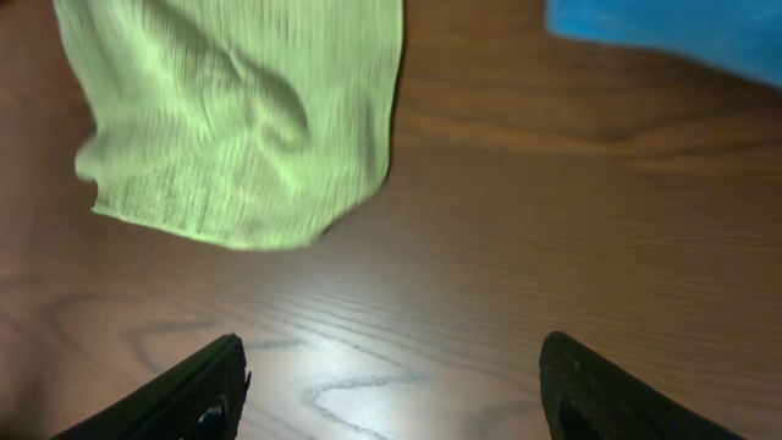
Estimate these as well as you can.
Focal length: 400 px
The blue cloth at pixel [723, 32] vs. the green cloth at pixel [237, 86] — which is nearer the gripper? The blue cloth is closer.
